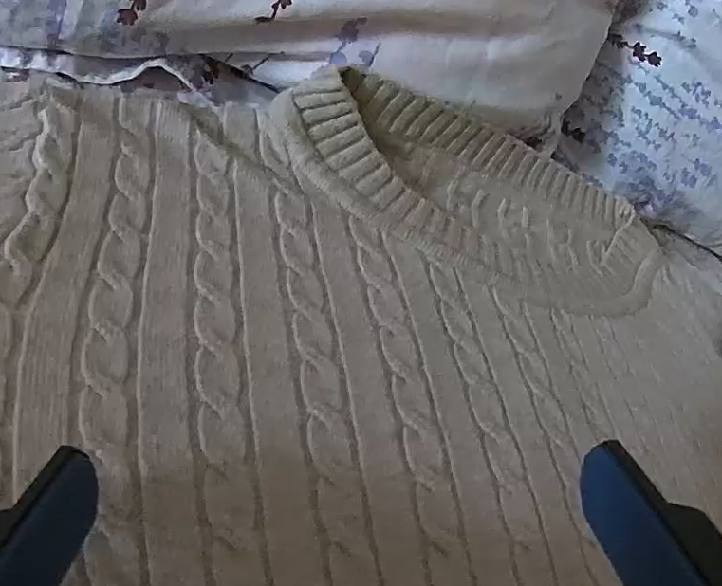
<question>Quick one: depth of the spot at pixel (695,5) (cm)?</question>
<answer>Around 27.6 cm.</answer>
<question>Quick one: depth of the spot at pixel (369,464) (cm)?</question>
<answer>Around 15.2 cm.</answer>
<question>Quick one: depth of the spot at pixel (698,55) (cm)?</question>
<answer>Around 29.0 cm.</answer>
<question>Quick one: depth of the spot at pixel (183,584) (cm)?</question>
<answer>Around 10.9 cm.</answer>
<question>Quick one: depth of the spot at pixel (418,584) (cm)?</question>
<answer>Around 13.3 cm.</answer>
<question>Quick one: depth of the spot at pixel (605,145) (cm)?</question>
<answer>Around 32.4 cm.</answer>
